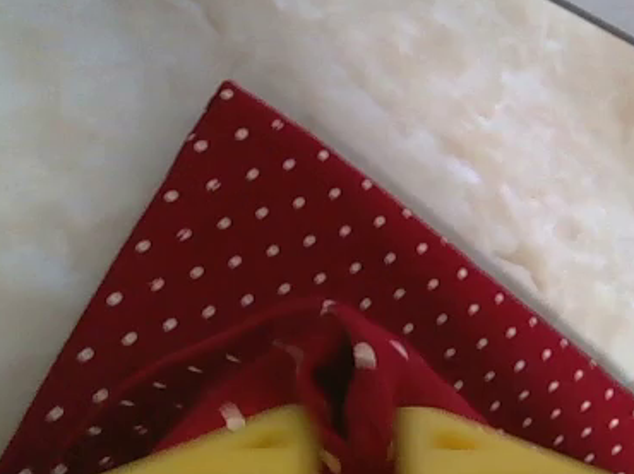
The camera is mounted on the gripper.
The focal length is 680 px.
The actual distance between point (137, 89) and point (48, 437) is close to 103 mm.
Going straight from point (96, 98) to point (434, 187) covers 120 mm.
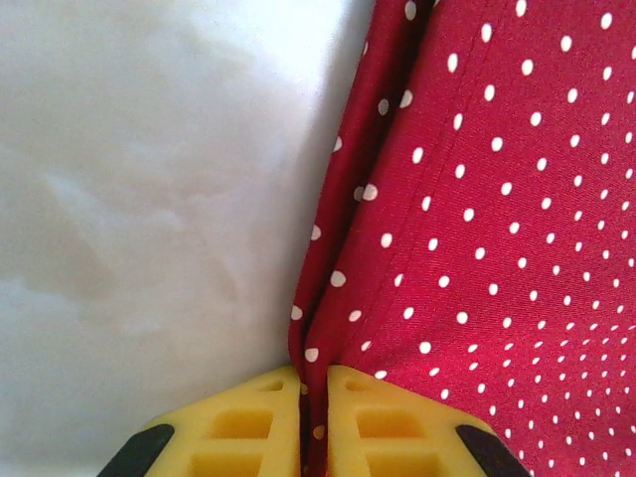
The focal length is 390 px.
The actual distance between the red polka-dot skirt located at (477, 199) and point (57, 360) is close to 89 mm.
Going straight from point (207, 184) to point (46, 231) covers 26 mm.
